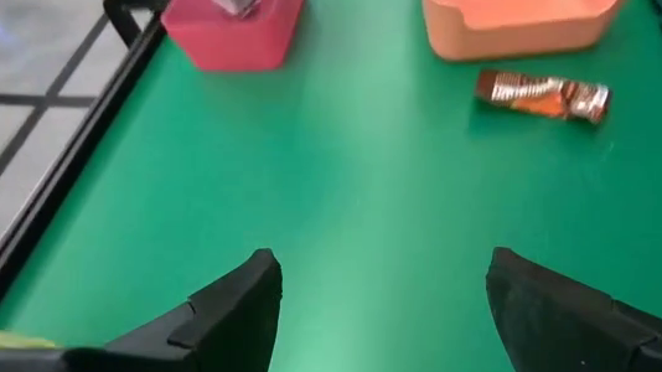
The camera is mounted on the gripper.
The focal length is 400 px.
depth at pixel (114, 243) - 15.0 in
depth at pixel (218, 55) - 18.6 in
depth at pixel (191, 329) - 2.5 in
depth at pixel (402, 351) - 11.2 in
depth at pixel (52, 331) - 13.3 in
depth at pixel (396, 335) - 11.5 in
